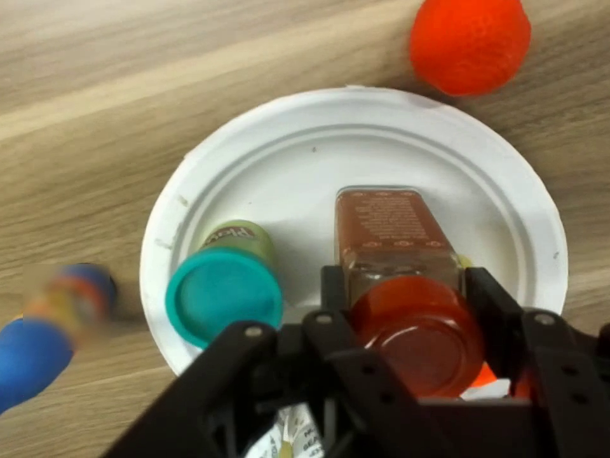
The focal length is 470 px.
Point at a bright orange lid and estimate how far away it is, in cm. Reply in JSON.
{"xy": [413, 322], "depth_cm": 13.2}
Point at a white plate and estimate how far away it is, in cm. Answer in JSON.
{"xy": [332, 138], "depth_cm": 21.7}
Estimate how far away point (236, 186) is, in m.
0.23
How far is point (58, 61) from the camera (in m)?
0.21
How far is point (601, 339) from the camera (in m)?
0.12
